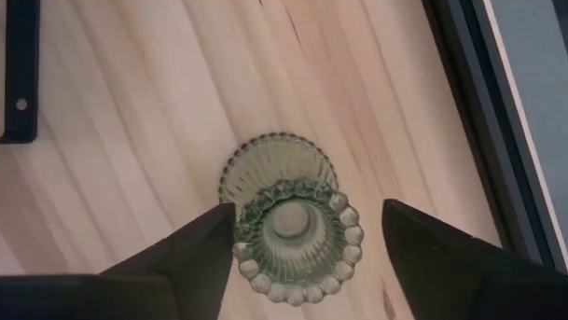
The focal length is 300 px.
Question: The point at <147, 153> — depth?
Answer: 17.0 centimeters

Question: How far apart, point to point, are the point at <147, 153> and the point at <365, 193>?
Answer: 12.8 centimeters

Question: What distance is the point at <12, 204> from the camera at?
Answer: 16.6 centimeters

